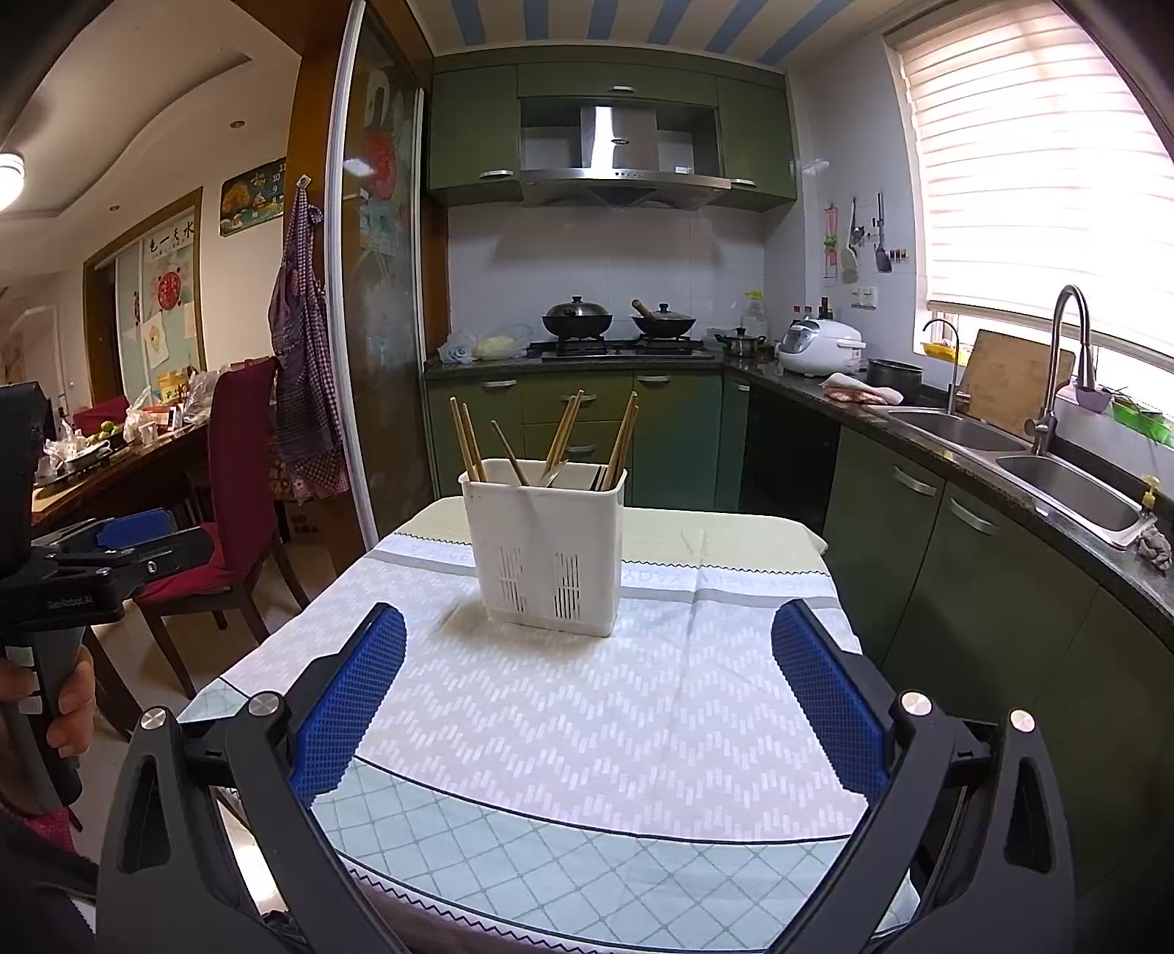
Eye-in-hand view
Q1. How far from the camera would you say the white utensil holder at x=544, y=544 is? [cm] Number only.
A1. 39.0

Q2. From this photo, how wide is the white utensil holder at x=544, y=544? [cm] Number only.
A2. 13.8

